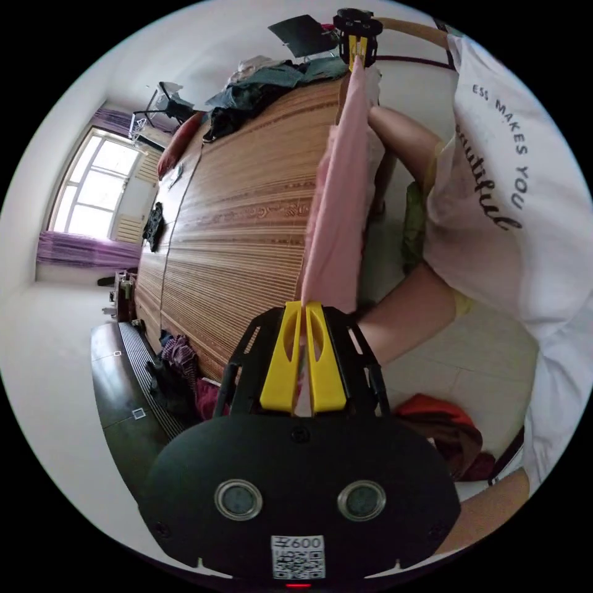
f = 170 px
**Question:** From the camera, how far is the point at (189, 305)?
**Answer:** Its depth is about 141.0cm.

**Question:** Not the pixel distance, the real one: how far is the point at (155, 224) from the point at (246, 220)?
**Answer:** roughly 212.0cm

**Question:** Is the point at (188, 354) more distant from the camera than 70cm? (Y/N)
**Answer:** Y.

**Question:** Could you work out the distance between the point at (188, 354) and the point at (252, 262)?
**Answer:** 106.4cm

**Question:** If I'm looking through this camera, how far away is the point at (249, 227)?
**Answer:** Somewhere near 108.3cm.

**Question:** Estimate the true distance between the point at (249, 227) and the point at (235, 330).
**Answer:** About 70.4cm, straight-line.

